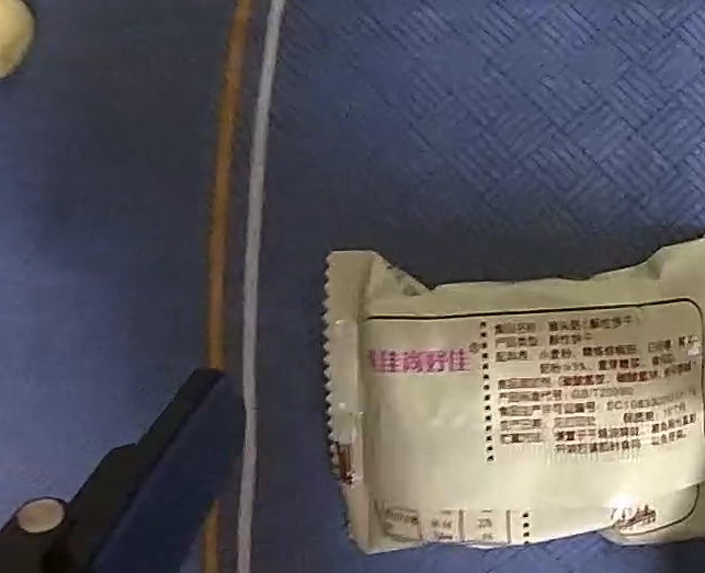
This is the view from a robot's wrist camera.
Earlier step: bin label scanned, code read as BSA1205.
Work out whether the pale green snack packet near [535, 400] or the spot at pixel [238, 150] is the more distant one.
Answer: the spot at pixel [238, 150]
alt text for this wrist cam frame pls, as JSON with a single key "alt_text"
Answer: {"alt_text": "A pale sealed packet with pink and dark printed text lies on a blue patterned surface, beside an orange line and a white line, with part of a dark gripper at lower left."}
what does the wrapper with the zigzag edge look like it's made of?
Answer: It looks like thin, flexible plastic film.
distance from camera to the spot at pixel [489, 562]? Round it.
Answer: 5 inches
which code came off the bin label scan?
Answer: The bin label scan read BSA1205.
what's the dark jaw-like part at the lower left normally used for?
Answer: It's normally used to grip and pick up objects.
